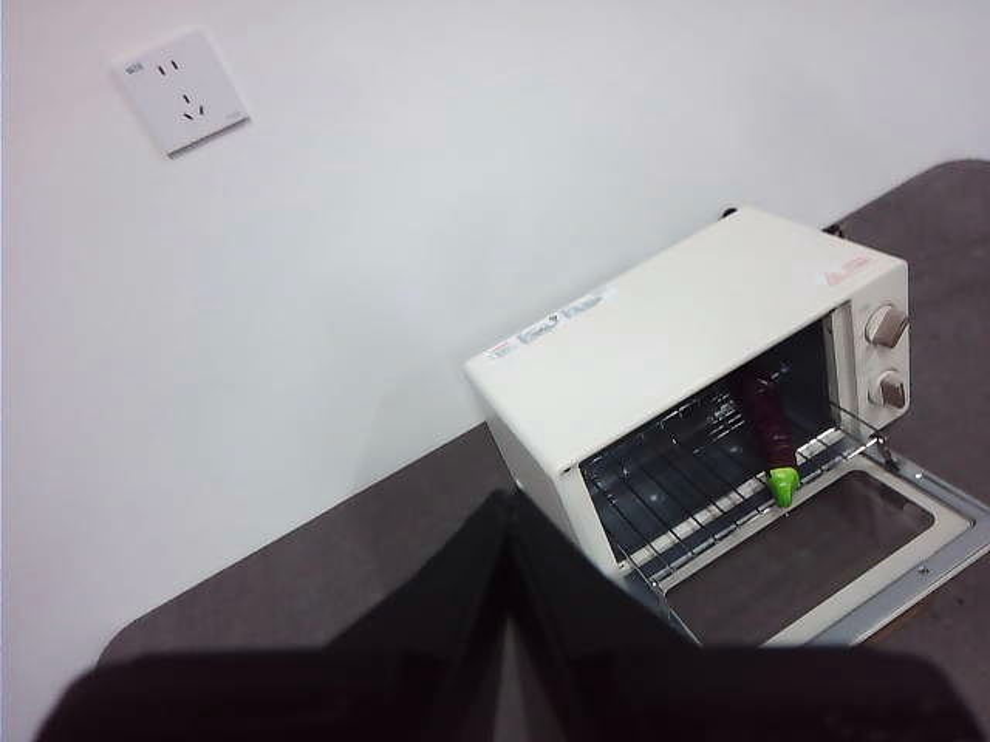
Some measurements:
### To pick up the wall socket, how wide is it across?
A. 3 in
B. 7 in
C. 15 in
D. 2 in
A

